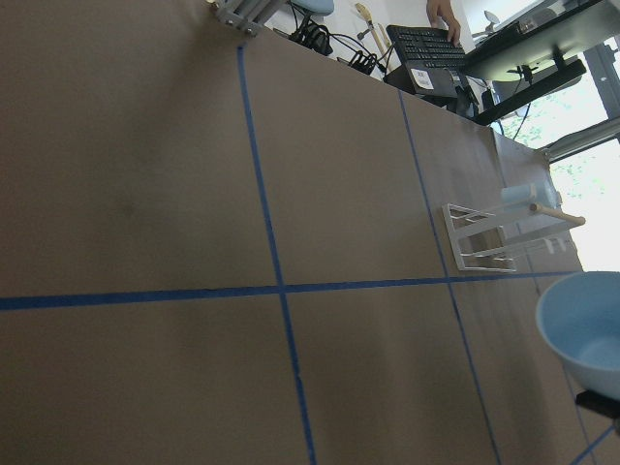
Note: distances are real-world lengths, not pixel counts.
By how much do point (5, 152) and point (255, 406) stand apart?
0.34 meters

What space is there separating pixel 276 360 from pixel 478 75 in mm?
980

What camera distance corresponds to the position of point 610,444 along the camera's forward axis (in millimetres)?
1083

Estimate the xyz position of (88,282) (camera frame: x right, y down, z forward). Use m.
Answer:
(-0.199, 0.042, 0.404)

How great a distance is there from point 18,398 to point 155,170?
24.7 cm

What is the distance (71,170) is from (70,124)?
4.9 centimetres

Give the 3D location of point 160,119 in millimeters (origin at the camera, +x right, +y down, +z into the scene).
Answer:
(-169, -130, 507)

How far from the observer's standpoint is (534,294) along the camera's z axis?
1.06m

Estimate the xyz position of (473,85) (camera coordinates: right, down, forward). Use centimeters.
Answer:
(52.3, -48.0, 144.7)

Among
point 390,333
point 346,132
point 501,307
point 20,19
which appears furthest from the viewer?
point 501,307

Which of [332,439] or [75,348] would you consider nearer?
[75,348]

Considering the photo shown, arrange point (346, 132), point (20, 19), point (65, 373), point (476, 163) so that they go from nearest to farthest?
point (65, 373), point (20, 19), point (346, 132), point (476, 163)

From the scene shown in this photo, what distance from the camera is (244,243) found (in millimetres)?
534

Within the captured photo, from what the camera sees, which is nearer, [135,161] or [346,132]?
[135,161]

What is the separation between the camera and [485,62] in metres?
1.10

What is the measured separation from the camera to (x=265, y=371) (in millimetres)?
499

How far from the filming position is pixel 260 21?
630 mm

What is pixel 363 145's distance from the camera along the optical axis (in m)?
0.77

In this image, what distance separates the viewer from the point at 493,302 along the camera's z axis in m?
0.91

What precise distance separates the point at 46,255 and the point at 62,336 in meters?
0.07

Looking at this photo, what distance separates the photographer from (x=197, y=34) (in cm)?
58.4

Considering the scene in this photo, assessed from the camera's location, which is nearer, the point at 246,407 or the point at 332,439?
the point at 246,407

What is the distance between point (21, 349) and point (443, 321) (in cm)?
61.6
